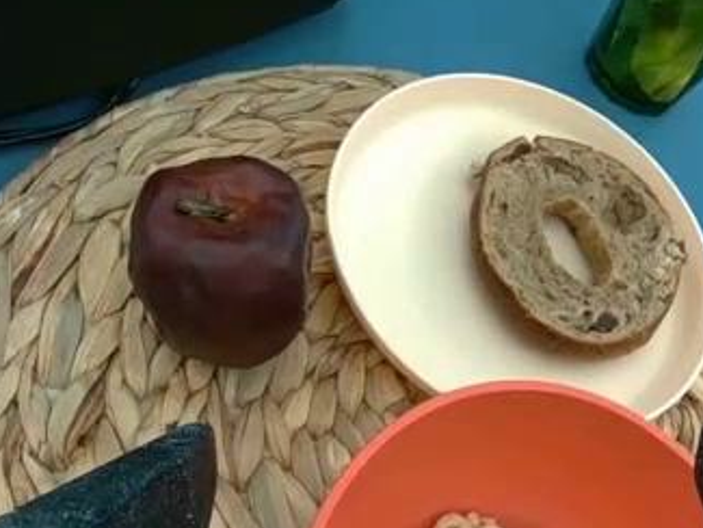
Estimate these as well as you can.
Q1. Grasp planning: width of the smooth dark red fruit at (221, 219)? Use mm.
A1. 53 mm wide.

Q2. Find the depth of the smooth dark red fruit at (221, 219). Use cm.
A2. Depth: 20.8 cm.

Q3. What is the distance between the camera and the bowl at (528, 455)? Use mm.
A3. Approximately 235 mm.

